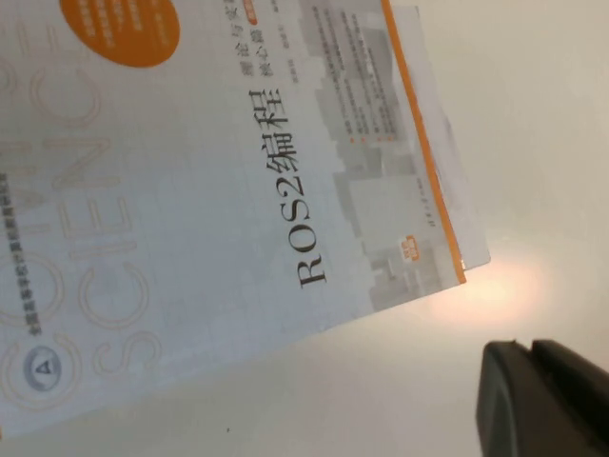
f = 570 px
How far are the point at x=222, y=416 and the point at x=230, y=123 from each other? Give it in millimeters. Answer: 143 mm
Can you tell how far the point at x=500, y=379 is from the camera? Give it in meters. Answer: 0.100 m
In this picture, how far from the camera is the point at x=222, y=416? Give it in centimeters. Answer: 28.5 cm
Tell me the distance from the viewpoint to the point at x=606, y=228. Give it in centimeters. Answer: 55.6 cm
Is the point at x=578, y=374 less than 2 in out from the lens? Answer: Nope
